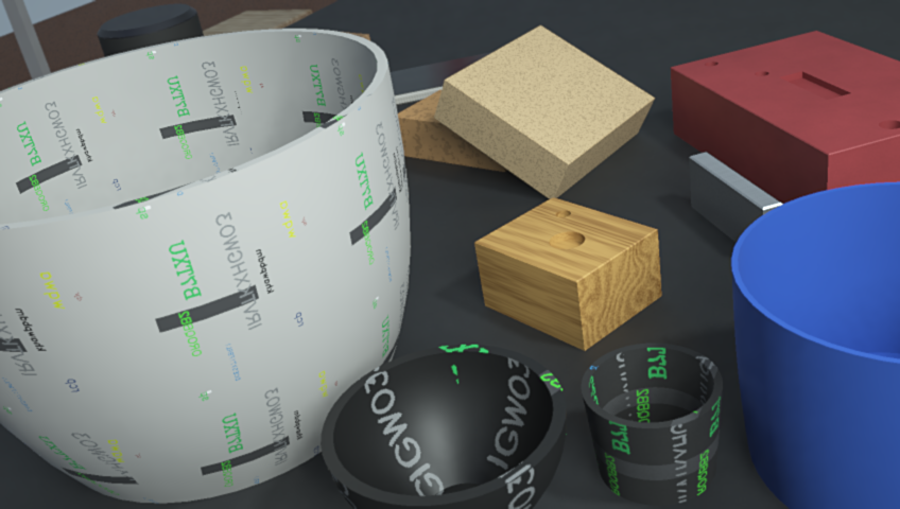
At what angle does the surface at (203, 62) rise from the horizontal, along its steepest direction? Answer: around 90 degrees
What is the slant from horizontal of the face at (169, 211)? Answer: around 90 degrees
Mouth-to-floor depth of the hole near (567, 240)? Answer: around 0.4 centimeters
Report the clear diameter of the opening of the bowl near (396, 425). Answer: around 7.8 centimeters
